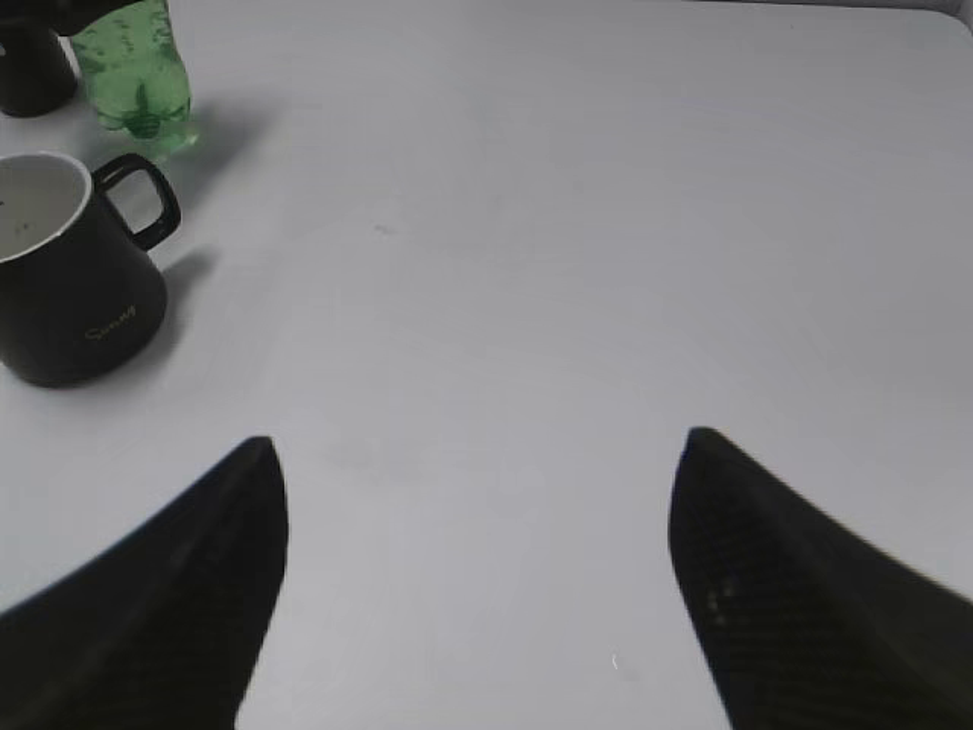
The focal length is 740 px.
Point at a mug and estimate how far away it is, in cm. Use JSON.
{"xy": [69, 274], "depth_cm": 34.4}
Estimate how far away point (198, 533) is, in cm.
8.8
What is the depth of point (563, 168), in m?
0.493
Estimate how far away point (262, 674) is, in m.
0.304
